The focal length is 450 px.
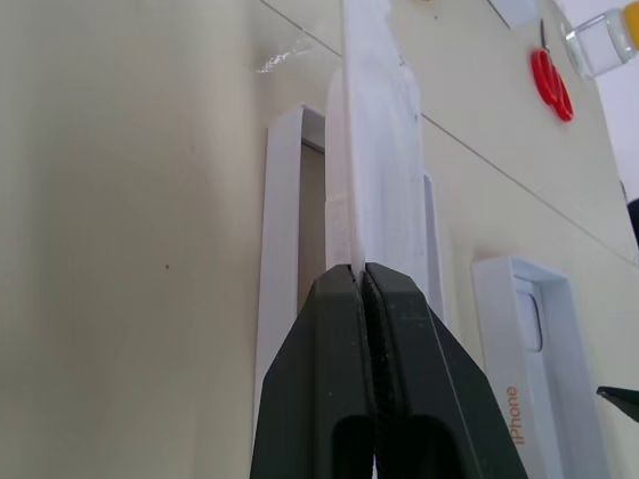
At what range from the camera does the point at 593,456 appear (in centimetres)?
30.3

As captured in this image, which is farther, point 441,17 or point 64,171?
point 441,17

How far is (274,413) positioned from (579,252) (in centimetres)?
48.3

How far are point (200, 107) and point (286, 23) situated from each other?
0.083 m

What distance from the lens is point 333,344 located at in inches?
2.60

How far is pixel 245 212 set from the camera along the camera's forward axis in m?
0.179

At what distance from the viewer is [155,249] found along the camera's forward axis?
0.148 meters

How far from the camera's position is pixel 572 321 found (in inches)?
12.80

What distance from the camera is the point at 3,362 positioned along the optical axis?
0.111 m

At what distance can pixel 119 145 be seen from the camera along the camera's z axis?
148mm

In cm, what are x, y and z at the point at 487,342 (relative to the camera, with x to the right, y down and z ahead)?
(10.4, 6.4, 27.9)

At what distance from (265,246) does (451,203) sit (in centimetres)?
16.6

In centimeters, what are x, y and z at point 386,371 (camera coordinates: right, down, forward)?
(1.0, 1.9, 6.5)

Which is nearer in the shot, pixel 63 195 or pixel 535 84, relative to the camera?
pixel 63 195

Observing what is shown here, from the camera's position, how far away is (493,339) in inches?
10.88

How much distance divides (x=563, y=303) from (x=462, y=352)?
0.306m

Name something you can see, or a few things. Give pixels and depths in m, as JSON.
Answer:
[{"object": "lid", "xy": [543, 362], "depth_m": 0.320}]
